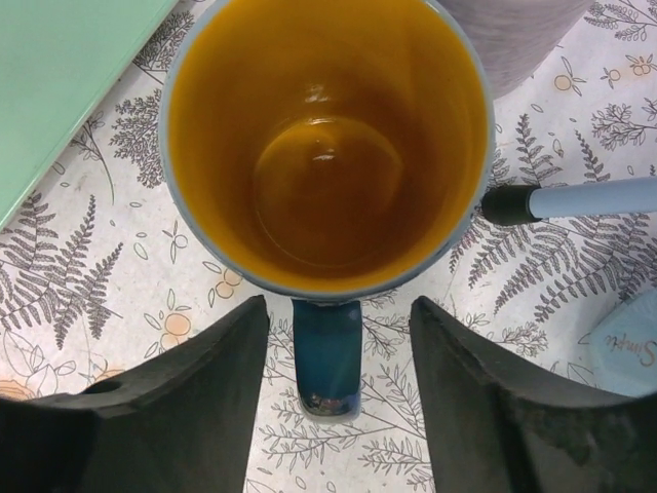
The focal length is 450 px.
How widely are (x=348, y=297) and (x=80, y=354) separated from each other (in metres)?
0.178

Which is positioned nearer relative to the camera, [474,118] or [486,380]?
[486,380]

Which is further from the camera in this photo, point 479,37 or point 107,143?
point 107,143

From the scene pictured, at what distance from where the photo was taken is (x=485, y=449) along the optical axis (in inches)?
2.81

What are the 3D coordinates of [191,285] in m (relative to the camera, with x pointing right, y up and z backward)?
(-0.069, -0.019, -0.224)

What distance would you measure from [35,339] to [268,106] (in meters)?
0.173

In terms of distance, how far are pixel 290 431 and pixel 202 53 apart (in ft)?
0.585

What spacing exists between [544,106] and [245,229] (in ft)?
0.573

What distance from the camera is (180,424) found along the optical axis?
72mm

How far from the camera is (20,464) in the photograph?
1.66 inches

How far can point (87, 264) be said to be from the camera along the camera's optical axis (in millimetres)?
225

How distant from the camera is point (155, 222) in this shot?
0.225 m

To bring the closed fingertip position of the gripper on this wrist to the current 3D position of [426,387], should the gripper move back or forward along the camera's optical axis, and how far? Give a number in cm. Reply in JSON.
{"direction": "back", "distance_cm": 2.6}

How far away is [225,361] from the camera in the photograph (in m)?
0.098

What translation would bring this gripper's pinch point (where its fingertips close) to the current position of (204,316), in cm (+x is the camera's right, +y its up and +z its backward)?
(-6.5, -1.5, -7.4)

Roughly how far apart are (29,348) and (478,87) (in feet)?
0.779

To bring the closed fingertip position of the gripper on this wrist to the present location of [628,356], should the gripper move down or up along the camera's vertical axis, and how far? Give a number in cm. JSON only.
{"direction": "down", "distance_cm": 2.5}

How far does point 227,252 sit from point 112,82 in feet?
0.505

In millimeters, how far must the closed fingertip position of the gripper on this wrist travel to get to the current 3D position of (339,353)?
31

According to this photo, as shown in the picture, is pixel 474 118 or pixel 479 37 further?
pixel 479 37

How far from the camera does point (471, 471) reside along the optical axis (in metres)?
0.079

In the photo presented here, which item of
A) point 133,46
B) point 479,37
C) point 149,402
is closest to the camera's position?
point 149,402

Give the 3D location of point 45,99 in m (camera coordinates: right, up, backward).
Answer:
(-0.141, 0.073, -0.224)

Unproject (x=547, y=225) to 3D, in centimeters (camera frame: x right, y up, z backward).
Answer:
(11.2, 1.1, -22.3)

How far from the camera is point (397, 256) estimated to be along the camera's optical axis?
4.73 inches

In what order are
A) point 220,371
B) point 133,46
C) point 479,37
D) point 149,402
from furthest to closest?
1. point 133,46
2. point 479,37
3. point 220,371
4. point 149,402

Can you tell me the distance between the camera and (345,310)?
0.392 feet
